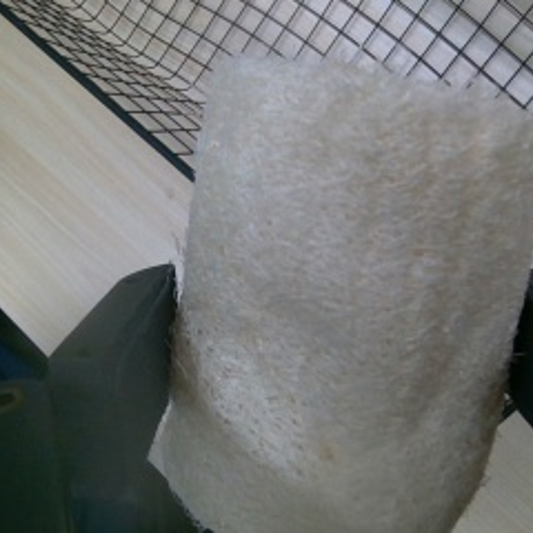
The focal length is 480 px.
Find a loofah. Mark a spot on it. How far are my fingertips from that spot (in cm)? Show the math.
Where the fingertips would meet: pixel (328, 294), depth ~ 11.2 cm
Loofah: pixel (343, 289), depth ~ 6.7 cm
Ahead = object depth - fingertip depth = 6.7 - 11.2 = -4.5 cm
Right of the fingertips ~ -0.2 cm
Down from the fingertips ~ -0.3 cm
Total distance = sqrt(ahead**2 + right**2 + down**2) = sqrt((-4.5)**2 + (-0.2)**2 + (-0.3)**2) = 4.5 cm
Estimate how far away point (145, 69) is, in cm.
27.4
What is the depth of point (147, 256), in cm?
29.1
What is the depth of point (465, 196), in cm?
6.5
